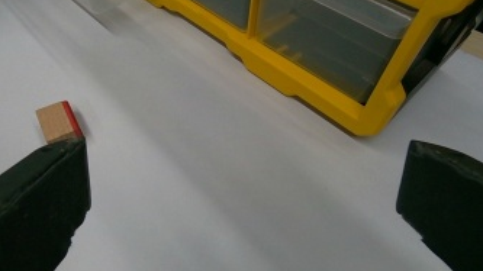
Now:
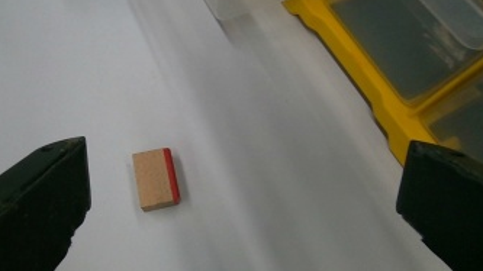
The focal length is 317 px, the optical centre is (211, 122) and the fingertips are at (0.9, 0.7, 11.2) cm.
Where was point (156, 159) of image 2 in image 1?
[56, 109]
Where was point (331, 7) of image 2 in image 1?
out of view
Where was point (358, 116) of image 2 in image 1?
[220, 56]
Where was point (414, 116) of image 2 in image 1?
[251, 37]
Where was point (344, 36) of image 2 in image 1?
[194, 6]
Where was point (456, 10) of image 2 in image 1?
out of view
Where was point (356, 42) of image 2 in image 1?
[203, 7]
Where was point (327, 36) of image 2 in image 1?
[183, 11]
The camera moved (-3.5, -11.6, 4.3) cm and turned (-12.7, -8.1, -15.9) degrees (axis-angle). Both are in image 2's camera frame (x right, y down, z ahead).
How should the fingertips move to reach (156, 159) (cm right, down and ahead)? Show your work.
In image 1: (56, 109)
Lens distortion: small
Corrected for the turn = (56, 109) rotated by (12.7, 8.1, 15.9) degrees = (121, 4)
Parallax in y = 4 - 159 = -155 px
Pixels from centre = 4 - 122 = -118 px
Depth = (focal length * move down - pixels from centre * move ahead) / parallax = (317 * (-11.6) - (-118) * 4.3) / (-155) = (-3677.2 - (-507.4)) / (-155) = -3169.8 / (-155) = 20.5 cm
Right of the camera = (x - centre x) * depth / focal length = (156 - 211) * 20.5 / 317 = -3.6 cm
Down from the camera = (y - centre y) * depth / focal length = (159 - 122) * 20.5 / 317 = 2.4 cm
Offset = (right, down, depth) - fingertips = (-3.6, 2.4, 20.5) - (0.9, 0.7, 11.2) = (-4.5, 1.7, 9.3) cm
Between the fingers? no
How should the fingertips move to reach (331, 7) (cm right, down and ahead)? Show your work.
In image 1: out of view, so can't triangulate
Estimated depth ≈ 25.4 cm
Right of the camera = (x - centre x) * depth / focal length = (331 - 211) * 25.4 / 317 = 9.6 cm
Down from the camera = (y - centre y) * depth / focal length = (7 - 122) * 25.4 / 317 = -9.2 cm
Offset = (right, down, depth) - fingertips = (9.6, -9.2, 25.4) - (0.9, 0.7, 11.2) = (8.7, -9.9, 14.2) cm
Between the fingers? no
